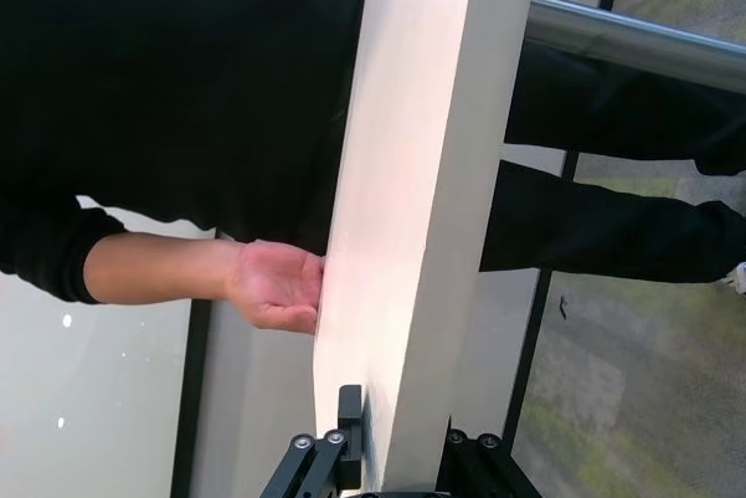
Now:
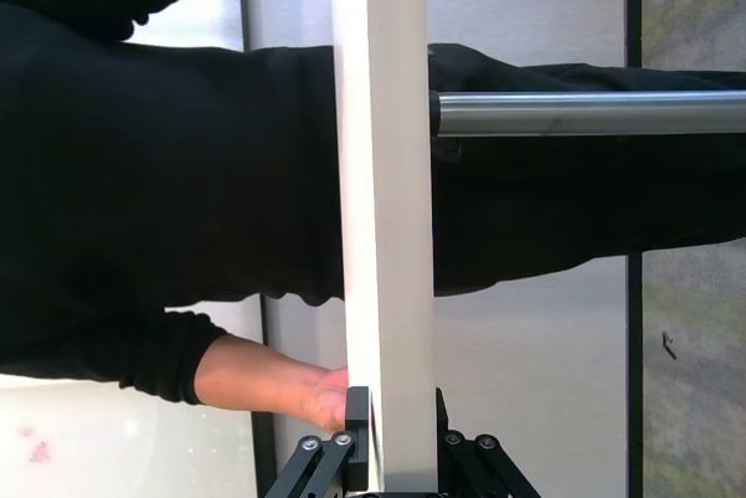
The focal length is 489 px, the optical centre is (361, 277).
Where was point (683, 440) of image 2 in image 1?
[555, 386]
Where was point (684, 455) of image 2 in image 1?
[553, 398]
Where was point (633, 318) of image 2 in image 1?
[542, 281]
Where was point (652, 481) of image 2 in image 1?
[525, 420]
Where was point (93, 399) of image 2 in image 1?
hidden
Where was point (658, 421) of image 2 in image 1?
[541, 370]
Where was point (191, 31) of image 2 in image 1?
out of view
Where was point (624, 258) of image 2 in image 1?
hidden
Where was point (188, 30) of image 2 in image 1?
out of view
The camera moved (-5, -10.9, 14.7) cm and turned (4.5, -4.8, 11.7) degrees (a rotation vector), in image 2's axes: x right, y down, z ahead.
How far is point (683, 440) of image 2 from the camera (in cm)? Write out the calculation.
Same point in image 1: (555, 386)
Lens distortion: small
With the camera's turn undone = (555, 386) rotated by (-4.5, 4.8, -11.7) degrees = (632, 383)
Disparity in y = 383 − 440 = -57 px
Pixels from centre = 383 − 277 = 106 px
Depth = (focal length × move down − pixels from centre × move ahead) / disparity = (489 × (-10.9) − 106 × 14.7) / (-57) = (-5330.1 − 1558.2) / (-57) = -6888.3 / (-57) = 120.8 cm
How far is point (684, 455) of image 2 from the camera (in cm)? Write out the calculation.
Same point in image 1: (553, 398)
Lens distortion: small
With the camera's turn undone = (553, 398) rotated by (-4.5, 4.8, -11.7) degrees = (633, 396)
Disparity in y = 396 − 455 = -59 px
Pixels from centre = 396 − 277 = 119 px
Depth = (focal length × move down − pixels from centre × move ahead) / disparity = (489 × (-10.9) − 119 × 14.7) / (-59) = (-5330.1 − 1749.3) / (-59) = -7079.4 / (-59) = 120.0 cm
